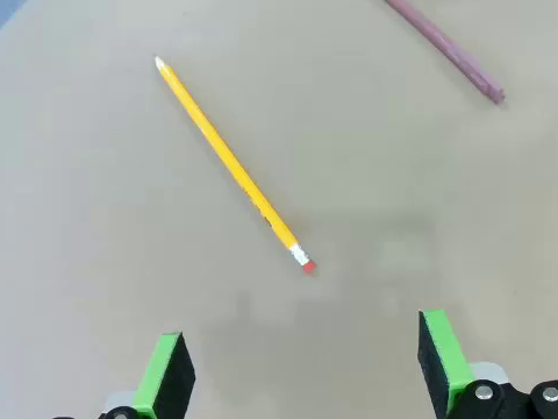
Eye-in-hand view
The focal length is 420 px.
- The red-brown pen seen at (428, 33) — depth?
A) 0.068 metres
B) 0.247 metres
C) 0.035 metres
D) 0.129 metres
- B) 0.247 metres
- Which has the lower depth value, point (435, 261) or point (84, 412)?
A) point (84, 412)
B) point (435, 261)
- B) point (435, 261)
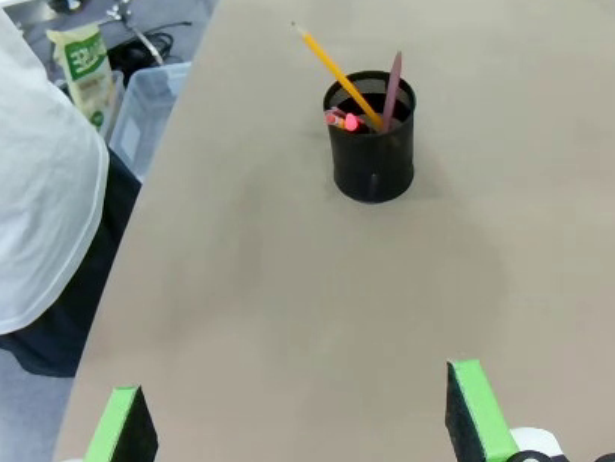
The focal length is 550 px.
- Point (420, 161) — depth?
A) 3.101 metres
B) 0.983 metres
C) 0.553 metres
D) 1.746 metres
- C) 0.553 metres
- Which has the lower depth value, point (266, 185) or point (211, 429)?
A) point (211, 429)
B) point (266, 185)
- A) point (211, 429)
